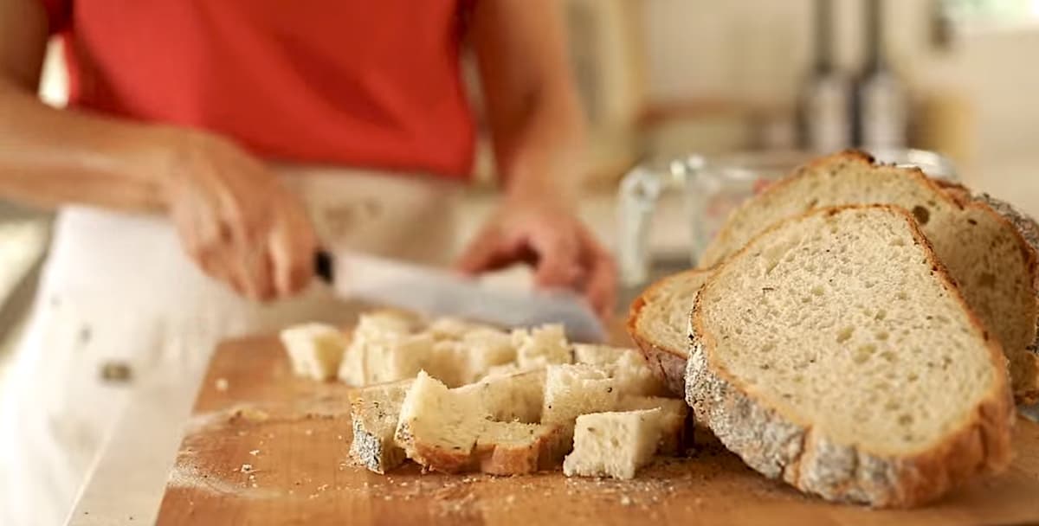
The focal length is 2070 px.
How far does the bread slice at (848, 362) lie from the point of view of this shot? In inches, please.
roughly 32.6 inches

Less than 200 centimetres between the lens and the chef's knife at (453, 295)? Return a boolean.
true

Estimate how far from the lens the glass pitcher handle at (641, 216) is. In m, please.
roughly 1.193 metres

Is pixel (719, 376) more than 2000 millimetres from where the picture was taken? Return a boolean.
false

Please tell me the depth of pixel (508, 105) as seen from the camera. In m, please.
roughly 1.306 metres

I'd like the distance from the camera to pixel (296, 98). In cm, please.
roughly 116.7 centimetres

